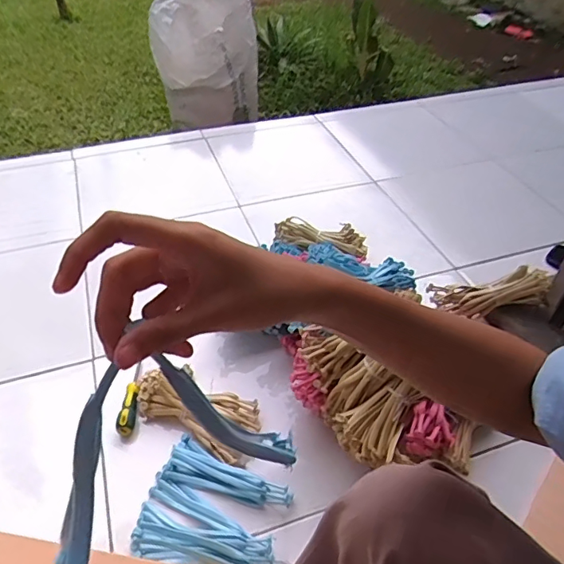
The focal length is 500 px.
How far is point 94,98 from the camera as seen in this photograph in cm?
222.9

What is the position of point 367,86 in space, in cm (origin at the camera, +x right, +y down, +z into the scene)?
(37.6, -86.0, 218.5)

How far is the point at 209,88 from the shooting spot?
1.68m

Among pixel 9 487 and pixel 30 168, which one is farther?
pixel 30 168

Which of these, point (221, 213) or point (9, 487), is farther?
point (221, 213)

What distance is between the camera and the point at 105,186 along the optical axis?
1.36 metres

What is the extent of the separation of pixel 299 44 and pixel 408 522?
2.31 metres

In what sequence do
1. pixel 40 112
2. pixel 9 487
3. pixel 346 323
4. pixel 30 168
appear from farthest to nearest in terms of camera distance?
1. pixel 40 112
2. pixel 30 168
3. pixel 9 487
4. pixel 346 323

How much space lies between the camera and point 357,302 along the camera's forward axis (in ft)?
0.94

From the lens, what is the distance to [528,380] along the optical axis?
0.33 m

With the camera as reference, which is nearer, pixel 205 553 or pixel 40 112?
pixel 205 553

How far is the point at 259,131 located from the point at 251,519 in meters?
1.23

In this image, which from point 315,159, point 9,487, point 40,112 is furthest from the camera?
point 40,112

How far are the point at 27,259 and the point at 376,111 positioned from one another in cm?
115.8

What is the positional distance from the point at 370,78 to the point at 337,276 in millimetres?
2152

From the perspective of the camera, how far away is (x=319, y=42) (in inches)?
88.92

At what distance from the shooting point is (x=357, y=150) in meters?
1.95

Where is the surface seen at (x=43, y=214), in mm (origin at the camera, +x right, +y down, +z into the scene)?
(-595, -168, 1240)

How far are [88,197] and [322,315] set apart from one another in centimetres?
117.5

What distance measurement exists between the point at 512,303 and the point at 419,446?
15.10 inches

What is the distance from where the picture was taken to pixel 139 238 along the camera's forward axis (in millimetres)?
244

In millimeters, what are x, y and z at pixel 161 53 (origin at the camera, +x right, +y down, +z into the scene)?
(-394, -744, 1621)

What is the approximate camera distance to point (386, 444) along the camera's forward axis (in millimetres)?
697
